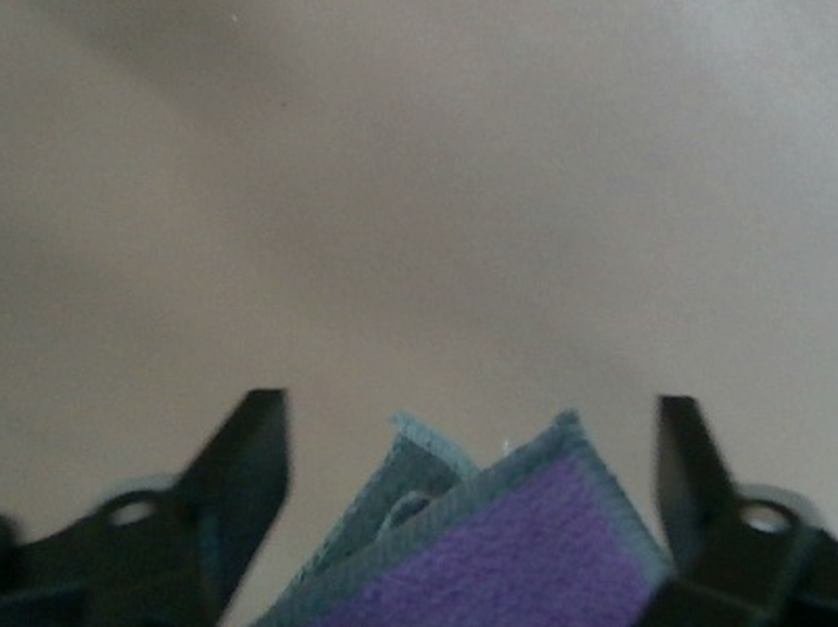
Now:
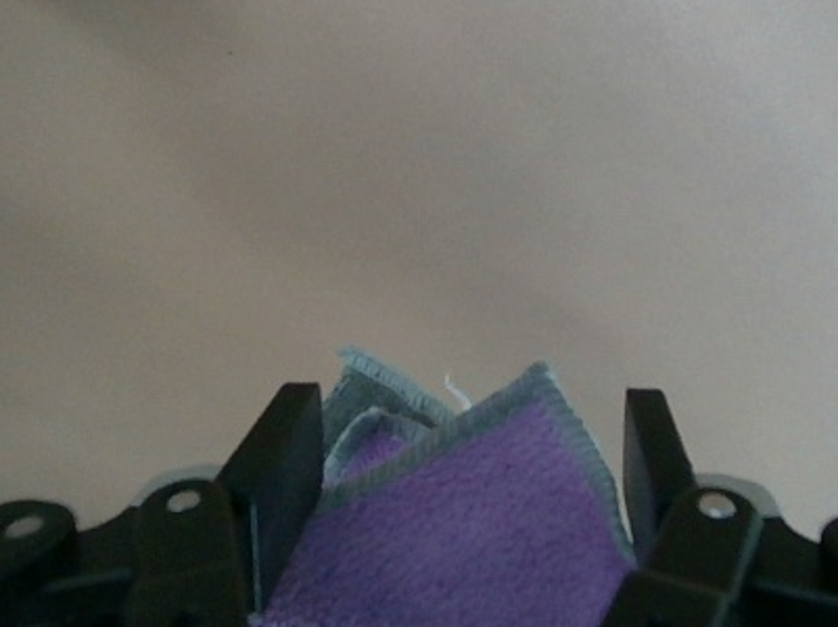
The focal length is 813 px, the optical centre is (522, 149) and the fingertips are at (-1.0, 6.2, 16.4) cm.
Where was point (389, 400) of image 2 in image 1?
[441, 473]
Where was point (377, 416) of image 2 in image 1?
[417, 501]
